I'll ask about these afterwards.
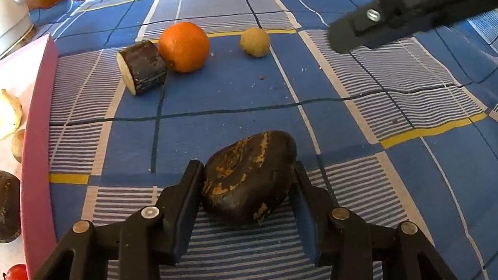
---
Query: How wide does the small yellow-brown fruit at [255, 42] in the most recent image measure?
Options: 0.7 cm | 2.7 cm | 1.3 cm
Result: 2.7 cm
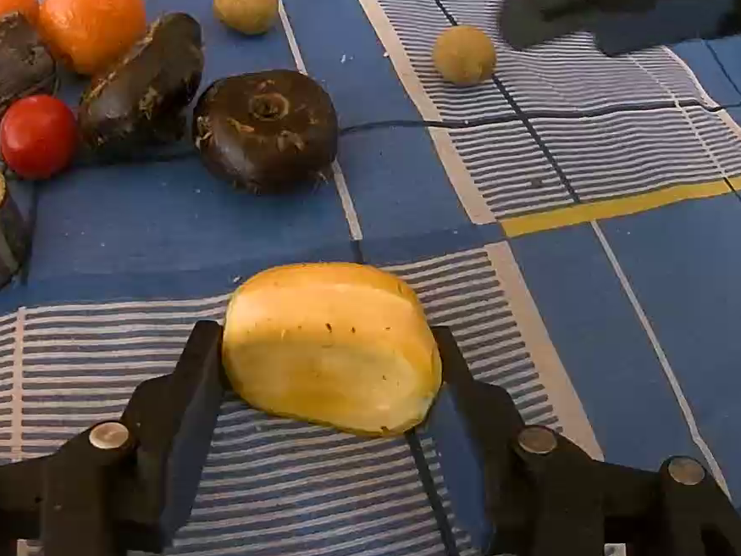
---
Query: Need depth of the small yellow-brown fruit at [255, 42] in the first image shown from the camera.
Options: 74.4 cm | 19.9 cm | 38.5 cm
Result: 19.9 cm
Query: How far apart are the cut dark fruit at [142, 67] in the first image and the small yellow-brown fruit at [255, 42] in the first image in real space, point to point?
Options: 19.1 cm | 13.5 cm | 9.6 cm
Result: 9.6 cm
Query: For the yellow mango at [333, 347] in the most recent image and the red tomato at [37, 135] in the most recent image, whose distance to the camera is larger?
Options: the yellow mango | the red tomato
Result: the red tomato
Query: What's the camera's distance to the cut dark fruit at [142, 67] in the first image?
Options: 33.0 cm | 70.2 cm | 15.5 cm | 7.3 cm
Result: 15.5 cm
